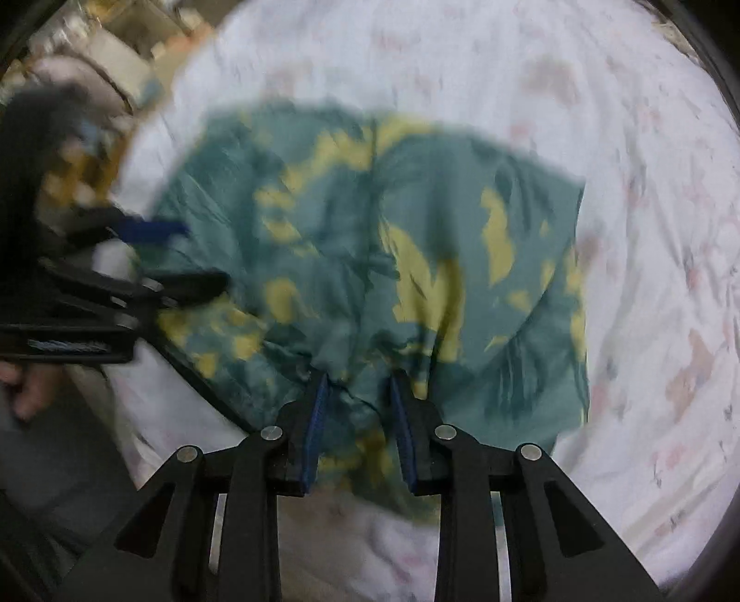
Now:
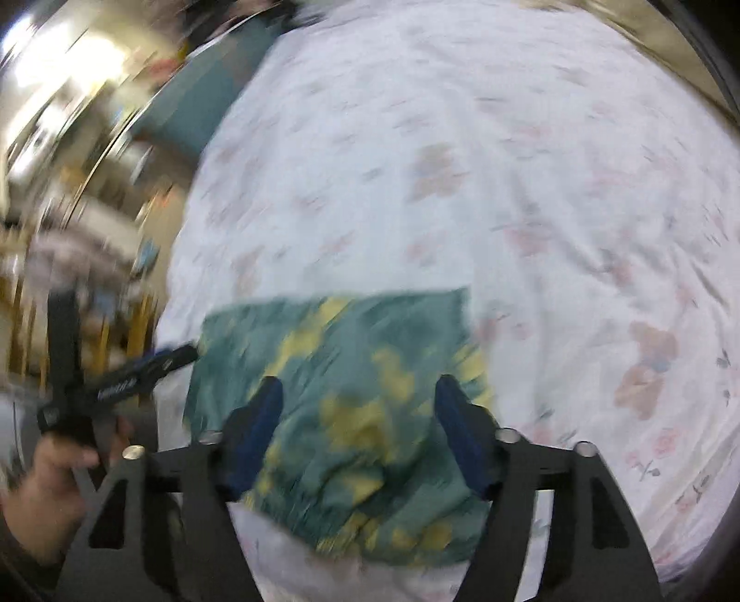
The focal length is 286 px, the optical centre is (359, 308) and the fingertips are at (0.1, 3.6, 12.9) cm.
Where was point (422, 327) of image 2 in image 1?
[538, 198]
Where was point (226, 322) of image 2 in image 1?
[243, 117]
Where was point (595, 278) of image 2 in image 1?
[675, 265]
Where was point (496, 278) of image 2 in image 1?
[605, 202]
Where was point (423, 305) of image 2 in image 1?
[539, 177]
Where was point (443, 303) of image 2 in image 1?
[561, 188]
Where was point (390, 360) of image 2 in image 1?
[498, 213]
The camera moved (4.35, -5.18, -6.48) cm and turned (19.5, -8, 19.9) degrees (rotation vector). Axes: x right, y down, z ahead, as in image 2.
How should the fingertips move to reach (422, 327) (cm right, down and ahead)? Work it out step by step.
In image 1: (538, 198)
Lens distortion: too large to triangulate
Depth ≈ 17.5 cm
Right of the camera = (x - centre x) × depth / focal length = (422 - 359) × 17.5 / 286 = 3.9 cm
Down from the camera = (y - centre y) × depth / focal length = (327 - 308) × 17.5 / 286 = 1.2 cm
From the fingertips = (right, down, depth) - fingertips = (3.9, 1.2, 17.5) - (0.1, 3.6, 12.9) = (3.8, -2.4, 4.6) cm
Is that point where the fingertips would close? no
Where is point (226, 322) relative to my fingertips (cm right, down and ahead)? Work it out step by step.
In image 1: (243, 117)
Lens distortion: too large to triangulate
Depth ≈ 26.8 cm
Right of the camera ≈ -13.6 cm
Down from the camera ≈ 1.5 cm
From the fingertips = (right, down, depth) - fingertips = (-13.6, 1.5, 26.8) - (0.1, 3.6, 12.9) = (-13.7, -2.1, 13.9) cm
Is that point where the fingertips would close? no
